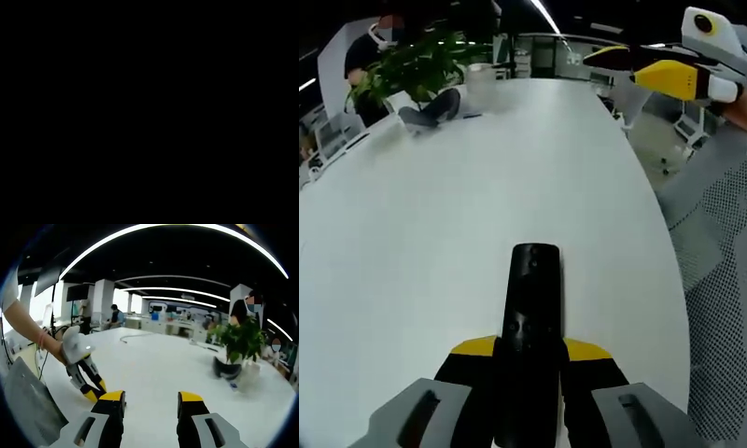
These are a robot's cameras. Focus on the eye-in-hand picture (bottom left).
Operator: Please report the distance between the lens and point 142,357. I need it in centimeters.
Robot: 54.4 cm
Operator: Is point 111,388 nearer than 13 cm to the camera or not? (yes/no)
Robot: No
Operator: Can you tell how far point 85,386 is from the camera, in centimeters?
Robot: 19.9 cm
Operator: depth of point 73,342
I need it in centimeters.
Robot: 16.0 cm
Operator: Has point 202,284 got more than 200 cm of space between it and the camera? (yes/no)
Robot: Yes
